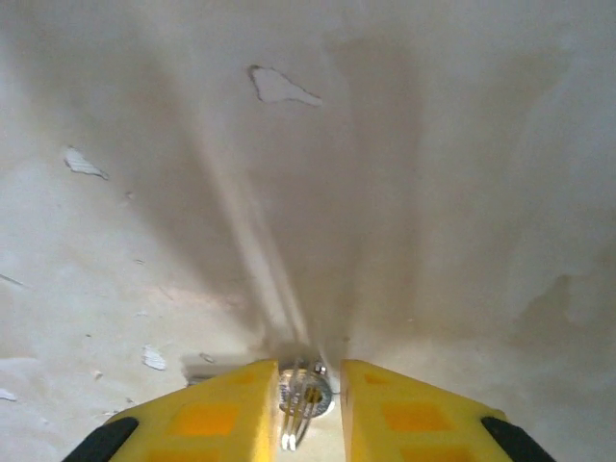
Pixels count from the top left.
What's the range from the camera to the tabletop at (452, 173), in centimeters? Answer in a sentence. The camera sees the tabletop at (452, 173) at a depth of 7.9 cm.
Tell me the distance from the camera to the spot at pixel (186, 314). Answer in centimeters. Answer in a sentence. The spot at pixel (186, 314) sits 9.8 cm from the camera.
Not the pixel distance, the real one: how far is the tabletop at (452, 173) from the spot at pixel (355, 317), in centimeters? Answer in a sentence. distance from the tabletop at (452, 173) to the spot at pixel (355, 317) is roughly 3.9 cm
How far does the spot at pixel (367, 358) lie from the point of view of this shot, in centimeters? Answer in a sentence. From the viewpoint of this photo, the spot at pixel (367, 358) is 9.3 cm away.
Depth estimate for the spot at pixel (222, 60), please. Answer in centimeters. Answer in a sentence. The depth of the spot at pixel (222, 60) is 8.0 cm.
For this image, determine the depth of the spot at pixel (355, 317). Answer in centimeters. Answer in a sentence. The spot at pixel (355, 317) is at a depth of 9.0 cm.
